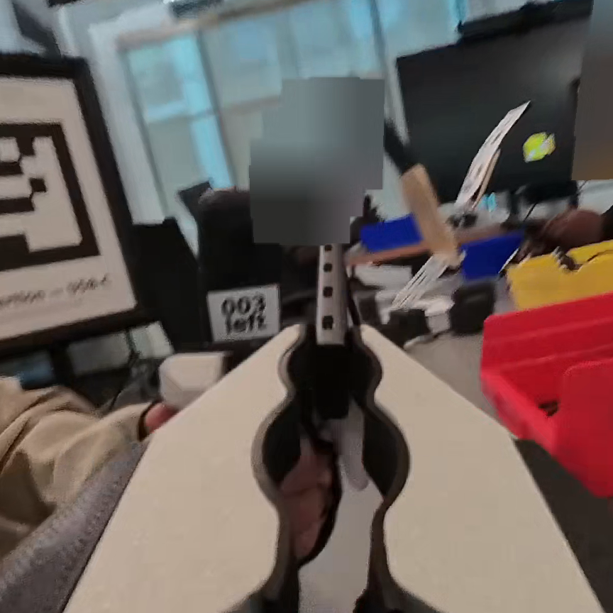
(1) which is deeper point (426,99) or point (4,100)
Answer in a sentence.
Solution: That's point (426,99).
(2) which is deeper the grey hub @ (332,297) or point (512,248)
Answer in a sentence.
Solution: That's point (512,248).
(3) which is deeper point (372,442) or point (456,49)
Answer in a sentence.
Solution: That's point (456,49).
